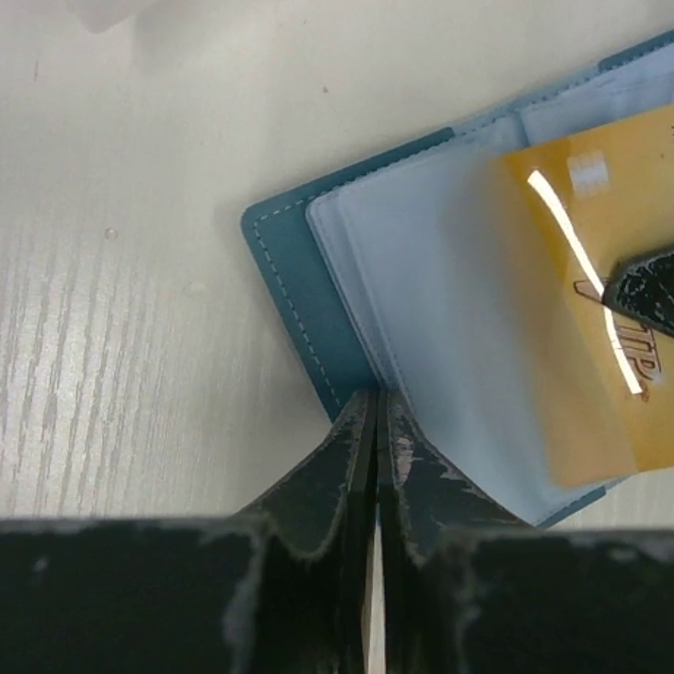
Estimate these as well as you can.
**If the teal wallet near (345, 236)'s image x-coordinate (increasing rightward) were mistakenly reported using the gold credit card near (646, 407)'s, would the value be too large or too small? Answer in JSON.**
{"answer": "too large"}

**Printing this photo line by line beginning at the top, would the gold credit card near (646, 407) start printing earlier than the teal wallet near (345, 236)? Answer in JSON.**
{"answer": "no"}

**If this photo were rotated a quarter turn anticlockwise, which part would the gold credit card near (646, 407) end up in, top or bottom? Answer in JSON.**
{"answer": "top"}

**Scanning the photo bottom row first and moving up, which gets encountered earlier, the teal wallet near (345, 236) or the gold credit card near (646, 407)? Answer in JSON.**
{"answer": "the gold credit card"}

